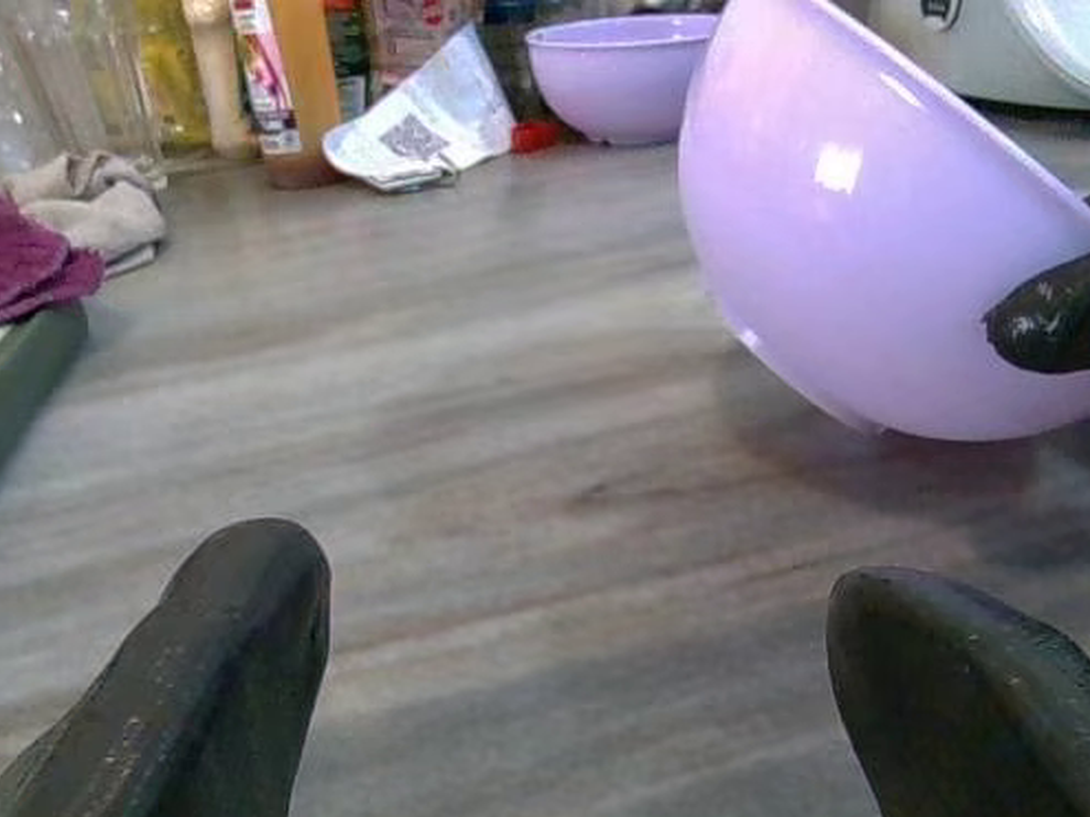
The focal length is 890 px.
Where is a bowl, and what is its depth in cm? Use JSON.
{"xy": [859, 214], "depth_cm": 17.1}
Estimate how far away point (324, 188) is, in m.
0.538
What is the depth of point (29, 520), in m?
0.254
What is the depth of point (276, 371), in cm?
32.5
